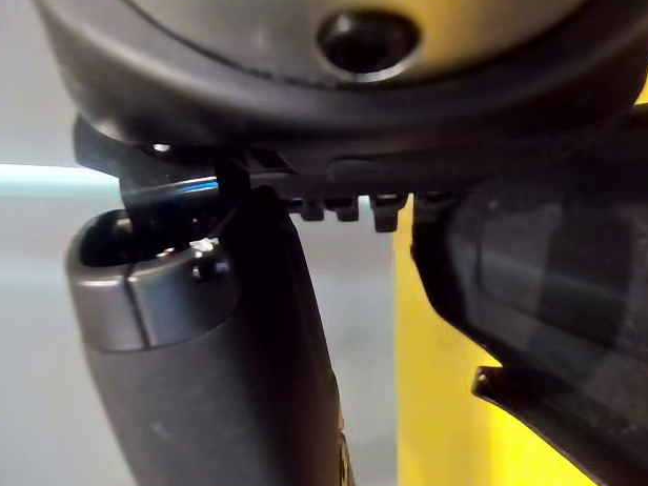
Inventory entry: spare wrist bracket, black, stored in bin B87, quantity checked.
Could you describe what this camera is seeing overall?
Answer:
It's a close-up of dark, smooth machine parts, with a rounded body across the top and a thick cylindrical piece at the lower left. A row of small black teeth or tabs sticks down from the underside of the upper part. Behind them are a pale grey surface and a bright yellow area on the right.
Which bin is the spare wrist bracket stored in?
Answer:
Bin B87
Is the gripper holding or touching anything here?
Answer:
Nothing that can be clearly seen
which of pixel x=364, y=173 and the housing at x=558, y=306 does the camera see from farther away
Answer:
the housing at x=558, y=306
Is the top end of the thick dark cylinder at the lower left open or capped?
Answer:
It looks open, with a hollow visible inside its rim.
